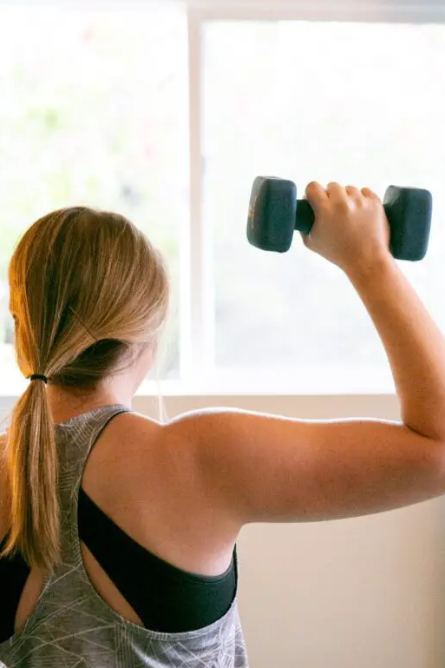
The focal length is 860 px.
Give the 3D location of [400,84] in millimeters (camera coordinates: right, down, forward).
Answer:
(507, -710, 2466)

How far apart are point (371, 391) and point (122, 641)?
1522 mm

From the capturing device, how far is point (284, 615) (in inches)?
86.2

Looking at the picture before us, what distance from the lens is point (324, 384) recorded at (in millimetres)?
2363

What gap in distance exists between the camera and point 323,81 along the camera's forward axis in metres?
2.45

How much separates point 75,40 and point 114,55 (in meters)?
0.11

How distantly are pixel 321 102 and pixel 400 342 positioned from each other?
1698 millimetres

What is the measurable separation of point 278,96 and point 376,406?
0.91 metres

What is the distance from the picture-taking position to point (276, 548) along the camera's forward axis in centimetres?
220

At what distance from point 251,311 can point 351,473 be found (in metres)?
1.59

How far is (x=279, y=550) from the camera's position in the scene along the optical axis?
2.20 metres

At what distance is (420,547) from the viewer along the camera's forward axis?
2.23m

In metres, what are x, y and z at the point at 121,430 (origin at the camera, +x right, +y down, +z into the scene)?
(-0.11, 0.10, 0.91)

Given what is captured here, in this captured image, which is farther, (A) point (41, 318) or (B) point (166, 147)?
(B) point (166, 147)

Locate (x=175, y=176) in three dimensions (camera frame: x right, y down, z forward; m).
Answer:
(-0.13, -0.44, 2.43)

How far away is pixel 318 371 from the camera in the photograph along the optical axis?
7.88ft

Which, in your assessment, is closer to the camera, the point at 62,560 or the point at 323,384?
the point at 62,560

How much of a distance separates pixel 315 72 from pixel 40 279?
5.67ft

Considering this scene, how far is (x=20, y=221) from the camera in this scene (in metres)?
2.38

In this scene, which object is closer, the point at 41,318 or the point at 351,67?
the point at 41,318

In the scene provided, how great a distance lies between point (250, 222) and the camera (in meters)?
1.07
